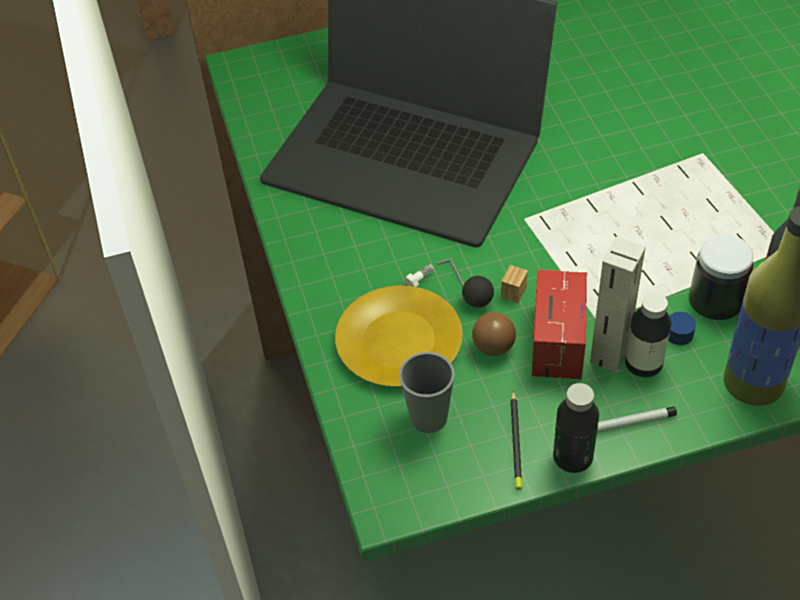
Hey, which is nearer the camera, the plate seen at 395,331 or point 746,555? the plate seen at 395,331
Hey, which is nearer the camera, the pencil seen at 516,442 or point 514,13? the pencil seen at 516,442
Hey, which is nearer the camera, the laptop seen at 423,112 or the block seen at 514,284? the block
